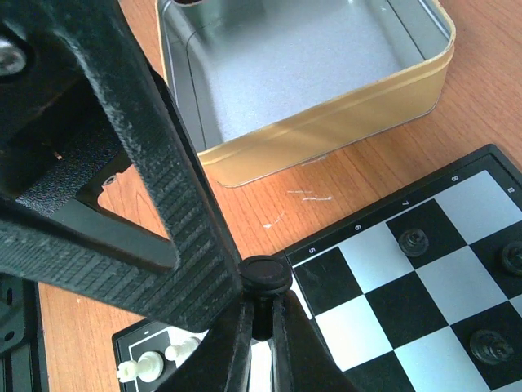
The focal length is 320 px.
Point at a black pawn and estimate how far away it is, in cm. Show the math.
Position in the image: (413, 242)
Edge pixels: (409, 229), (418, 256)
Span in the image = sqrt((418 - 409)^2 + (256 - 229)^2) = 28 px
Physical span: about 1.5 cm
Distance from the camera = focal length * physical span / span in the image = 320 * 1.5 / 28 = 17.1 cm
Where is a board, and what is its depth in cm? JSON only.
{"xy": [395, 318], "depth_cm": 17.4}
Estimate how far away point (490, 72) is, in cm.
21.8
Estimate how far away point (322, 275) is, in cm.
19.5
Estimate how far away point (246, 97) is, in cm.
27.9
